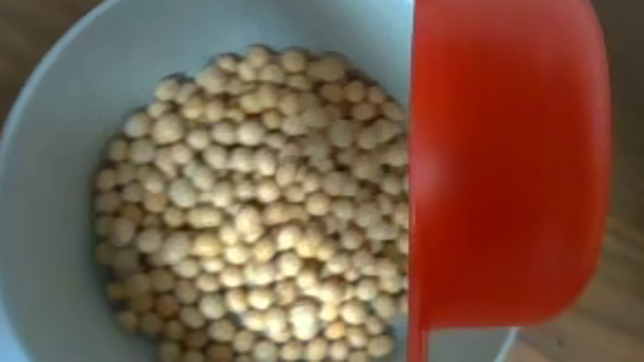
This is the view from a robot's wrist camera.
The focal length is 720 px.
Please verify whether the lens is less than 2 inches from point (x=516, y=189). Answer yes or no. No.
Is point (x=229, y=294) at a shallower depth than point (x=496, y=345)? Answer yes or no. No.
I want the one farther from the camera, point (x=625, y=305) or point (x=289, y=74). Point (x=625, y=305) is the more distant one.
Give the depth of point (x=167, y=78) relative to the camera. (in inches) Estimated at 7.7 inches.
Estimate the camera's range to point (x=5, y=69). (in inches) 9.5 inches, roughly.
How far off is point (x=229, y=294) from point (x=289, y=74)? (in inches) That's roughly 2.4 inches.
